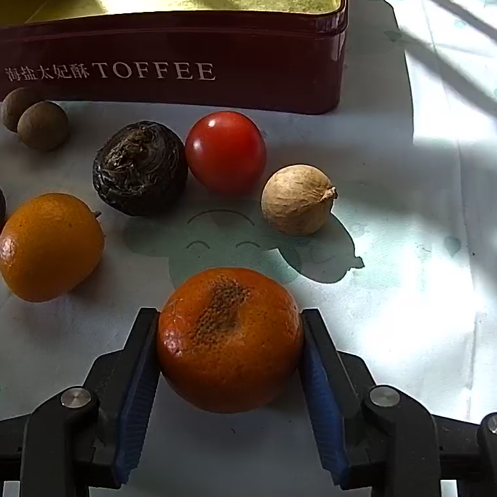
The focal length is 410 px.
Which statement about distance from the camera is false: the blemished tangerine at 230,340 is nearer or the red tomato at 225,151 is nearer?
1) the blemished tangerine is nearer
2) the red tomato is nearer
2)
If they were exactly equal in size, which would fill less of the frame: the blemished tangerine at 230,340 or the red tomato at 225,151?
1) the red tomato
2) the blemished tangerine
1)
